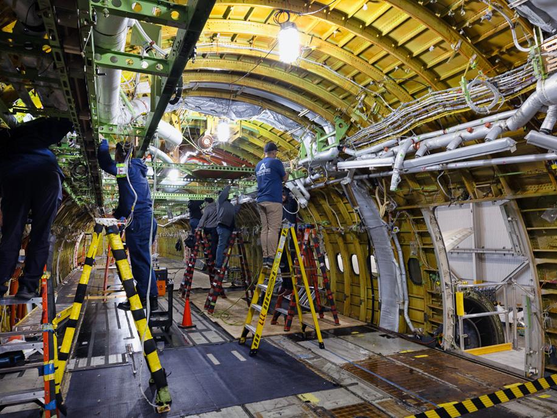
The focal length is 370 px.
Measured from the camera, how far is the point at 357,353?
23.0 feet

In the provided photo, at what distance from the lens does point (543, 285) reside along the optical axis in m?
6.19

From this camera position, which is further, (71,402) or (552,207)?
(552,207)

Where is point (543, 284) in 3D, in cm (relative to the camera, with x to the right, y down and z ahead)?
(437, 125, 619)

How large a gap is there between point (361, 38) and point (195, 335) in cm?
674

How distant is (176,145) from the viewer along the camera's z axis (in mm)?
8417

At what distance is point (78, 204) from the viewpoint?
41.5 feet

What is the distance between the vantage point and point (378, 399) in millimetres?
5113

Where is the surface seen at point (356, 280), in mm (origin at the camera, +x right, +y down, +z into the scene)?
(2143, 1961, 10192)

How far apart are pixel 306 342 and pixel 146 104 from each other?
5.49 metres

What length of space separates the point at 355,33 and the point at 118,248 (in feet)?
16.4

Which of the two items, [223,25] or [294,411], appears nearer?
[294,411]

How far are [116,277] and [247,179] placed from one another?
12.3 m

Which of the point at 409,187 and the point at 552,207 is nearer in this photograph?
the point at 552,207

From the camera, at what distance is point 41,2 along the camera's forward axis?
7.67ft

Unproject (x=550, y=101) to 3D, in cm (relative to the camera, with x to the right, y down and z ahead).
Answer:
(310, -122, 426)

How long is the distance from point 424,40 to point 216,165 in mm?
5605

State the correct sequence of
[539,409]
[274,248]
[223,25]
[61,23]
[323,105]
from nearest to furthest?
1. [61,23]
2. [539,409]
3. [223,25]
4. [274,248]
5. [323,105]

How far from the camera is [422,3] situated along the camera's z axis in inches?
213

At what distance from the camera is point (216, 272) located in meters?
11.6

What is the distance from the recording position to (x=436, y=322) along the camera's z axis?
7.95 m

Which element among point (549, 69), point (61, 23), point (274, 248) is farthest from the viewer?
point (274, 248)

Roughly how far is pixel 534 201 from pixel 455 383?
3234 mm
